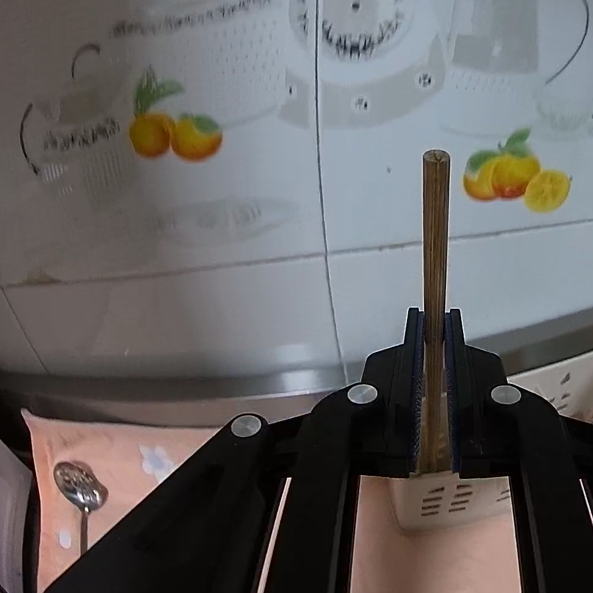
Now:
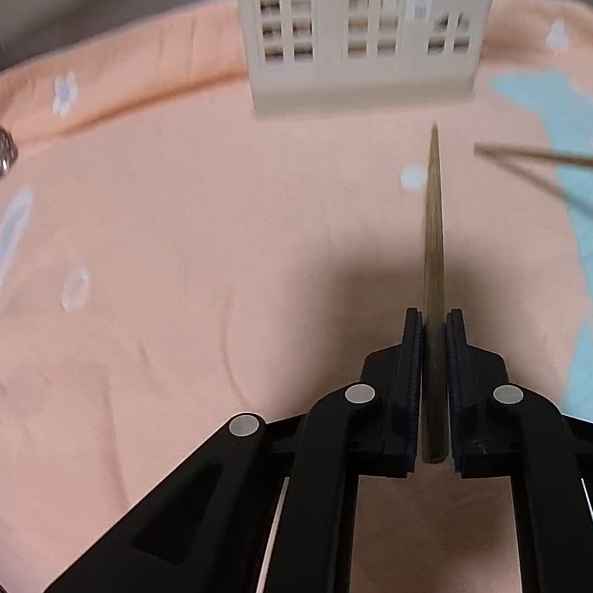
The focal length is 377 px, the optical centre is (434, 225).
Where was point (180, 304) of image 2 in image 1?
out of view
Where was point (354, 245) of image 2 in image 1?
out of view
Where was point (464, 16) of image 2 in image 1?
hidden
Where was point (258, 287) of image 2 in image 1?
out of view
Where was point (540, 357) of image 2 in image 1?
out of view
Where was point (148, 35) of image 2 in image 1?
hidden
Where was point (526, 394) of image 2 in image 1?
on the gripper
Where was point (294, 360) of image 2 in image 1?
out of view
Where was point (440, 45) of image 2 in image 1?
hidden
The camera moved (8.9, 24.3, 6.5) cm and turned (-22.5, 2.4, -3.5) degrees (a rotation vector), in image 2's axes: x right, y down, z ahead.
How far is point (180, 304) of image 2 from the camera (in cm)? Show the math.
In image 1: out of view, so can't triangulate
Depth ≈ 15.6 cm
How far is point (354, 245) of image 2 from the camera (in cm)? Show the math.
In image 1: out of view, so can't triangulate
Depth ≈ 19.6 cm
